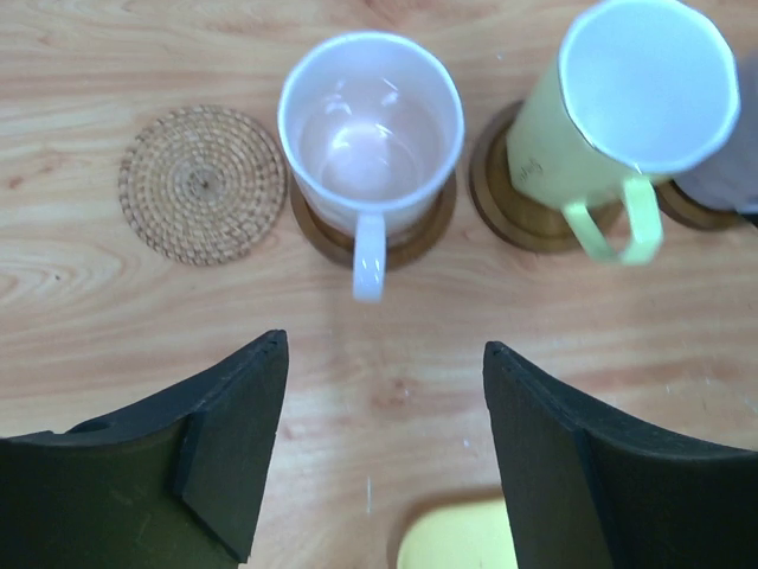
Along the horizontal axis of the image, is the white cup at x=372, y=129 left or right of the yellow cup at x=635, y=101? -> left
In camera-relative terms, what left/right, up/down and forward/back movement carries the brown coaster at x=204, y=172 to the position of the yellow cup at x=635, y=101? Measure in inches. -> right: 9.3 in, up: 0.4 in and back: 3.6 in
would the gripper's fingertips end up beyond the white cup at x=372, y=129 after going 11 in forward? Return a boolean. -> true
